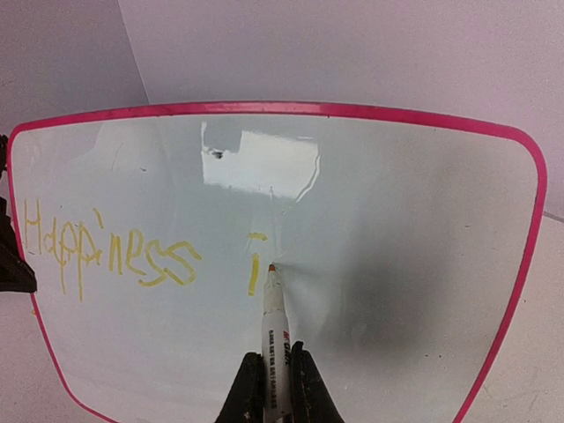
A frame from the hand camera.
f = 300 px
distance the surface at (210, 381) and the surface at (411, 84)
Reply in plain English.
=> Estimated: 0.452 m.
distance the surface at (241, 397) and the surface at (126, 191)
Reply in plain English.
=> Estimated: 0.125 m.
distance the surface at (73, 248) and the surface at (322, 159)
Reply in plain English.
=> Estimated: 0.165 m.
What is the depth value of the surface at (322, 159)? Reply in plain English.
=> Around 0.129 m.
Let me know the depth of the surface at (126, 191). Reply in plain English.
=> Its depth is about 0.151 m.
